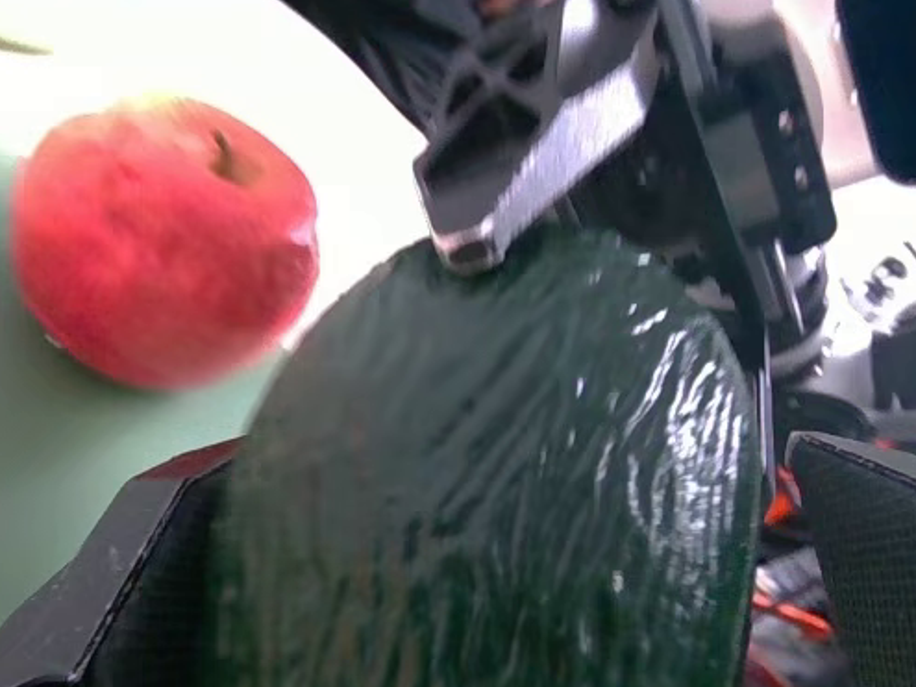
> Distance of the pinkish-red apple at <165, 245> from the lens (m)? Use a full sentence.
In this image, the depth of the pinkish-red apple at <165, 245> is roughly 0.166 meters.
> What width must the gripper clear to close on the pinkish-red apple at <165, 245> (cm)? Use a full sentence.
Width-wise, the pinkish-red apple at <165, 245> comes in at 7.1 centimeters.
